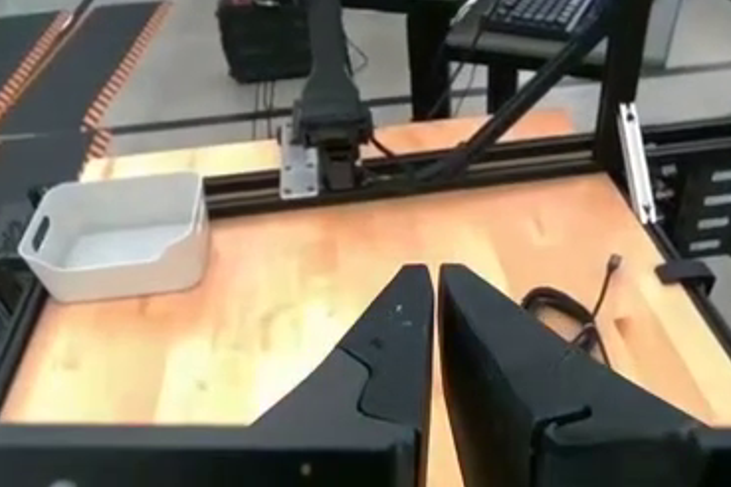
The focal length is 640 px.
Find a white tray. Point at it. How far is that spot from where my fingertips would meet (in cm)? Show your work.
Where the fingertips would meet: at (434, 300), depth ≈ 11.0 cm
White tray: at (113, 238), depth ≈ 81.2 cm
Ahead = object depth - fingertip depth = 81.2 - 11.0 = 70.2 cm
Right of the fingertips ≈ -34.1 cm
Down from the fingertips ≈ 4.4 cm
Straight-line distance = √(ahead² + right² + down²) = √(70.2² + (-34.1)² + 4.4²) = 78.2 cm
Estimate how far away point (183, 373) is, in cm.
65.2
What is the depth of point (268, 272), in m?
0.762
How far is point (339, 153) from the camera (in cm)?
82.3
